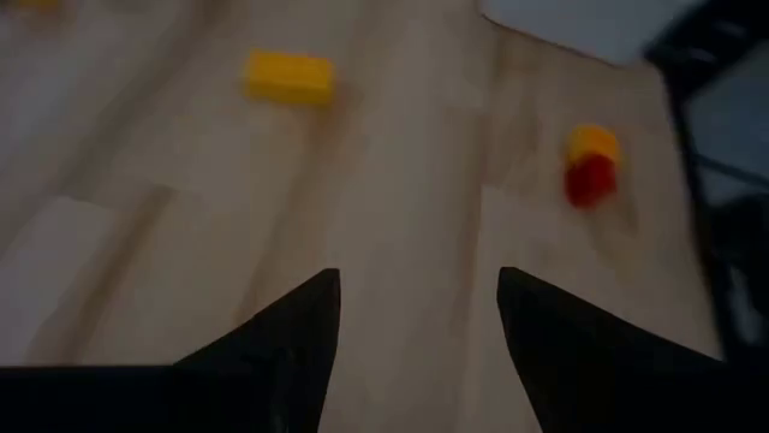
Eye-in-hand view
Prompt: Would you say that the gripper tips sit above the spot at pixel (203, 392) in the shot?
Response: yes

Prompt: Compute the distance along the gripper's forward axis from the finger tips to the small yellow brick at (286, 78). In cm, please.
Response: 21

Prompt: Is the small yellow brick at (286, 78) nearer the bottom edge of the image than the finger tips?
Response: no

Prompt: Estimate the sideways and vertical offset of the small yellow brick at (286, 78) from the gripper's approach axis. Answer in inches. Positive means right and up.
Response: (-3, 2)

